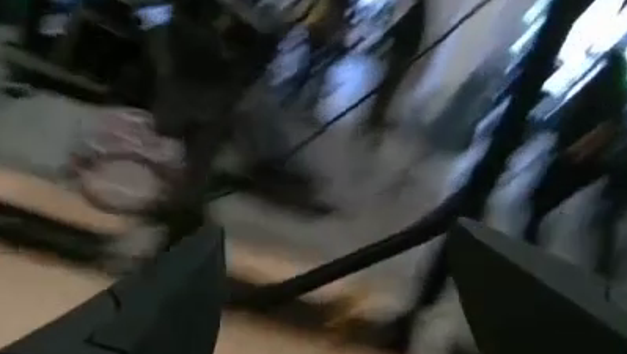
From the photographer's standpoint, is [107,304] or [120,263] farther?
[120,263]

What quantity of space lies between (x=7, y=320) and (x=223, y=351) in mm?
253

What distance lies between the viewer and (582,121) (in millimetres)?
3018

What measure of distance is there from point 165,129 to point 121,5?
0.121 meters

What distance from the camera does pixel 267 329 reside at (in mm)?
709

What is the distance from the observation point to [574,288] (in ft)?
0.247

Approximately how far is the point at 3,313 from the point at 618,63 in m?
3.285

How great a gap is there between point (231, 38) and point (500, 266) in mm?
277

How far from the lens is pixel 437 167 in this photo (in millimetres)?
3561

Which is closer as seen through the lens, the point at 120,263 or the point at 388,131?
the point at 120,263

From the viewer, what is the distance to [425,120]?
3.466 meters

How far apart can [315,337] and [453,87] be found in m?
2.933

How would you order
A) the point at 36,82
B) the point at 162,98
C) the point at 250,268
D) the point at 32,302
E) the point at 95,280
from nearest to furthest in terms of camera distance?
the point at 162,98 < the point at 32,302 < the point at 95,280 < the point at 250,268 < the point at 36,82

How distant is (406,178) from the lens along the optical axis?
3.589 meters

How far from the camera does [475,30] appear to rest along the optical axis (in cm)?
331.0

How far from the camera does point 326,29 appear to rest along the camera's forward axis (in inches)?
130.93

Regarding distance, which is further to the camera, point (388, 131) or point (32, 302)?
point (388, 131)

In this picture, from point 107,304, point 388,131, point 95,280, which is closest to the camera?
point 107,304

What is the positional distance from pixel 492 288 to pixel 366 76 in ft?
11.173

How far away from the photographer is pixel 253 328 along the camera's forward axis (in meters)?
0.702

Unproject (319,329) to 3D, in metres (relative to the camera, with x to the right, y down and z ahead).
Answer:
(0.008, 0.217, 0.741)

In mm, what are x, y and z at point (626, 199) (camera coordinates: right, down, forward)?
(1847, 127, 3102)

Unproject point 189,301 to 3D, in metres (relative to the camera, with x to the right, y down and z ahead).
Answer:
(-0.020, 0.019, 0.080)
